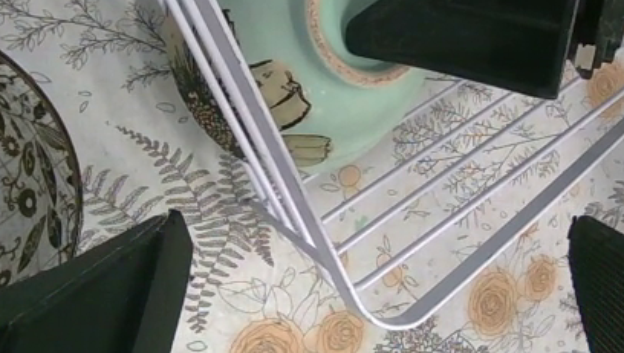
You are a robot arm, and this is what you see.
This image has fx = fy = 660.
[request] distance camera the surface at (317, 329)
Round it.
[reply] Roughly 0.34 metres.
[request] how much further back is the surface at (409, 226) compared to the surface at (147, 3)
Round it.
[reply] Roughly 0.07 metres.
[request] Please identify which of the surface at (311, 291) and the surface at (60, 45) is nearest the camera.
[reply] The surface at (60, 45).
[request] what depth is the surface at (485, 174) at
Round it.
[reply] Roughly 0.39 metres.
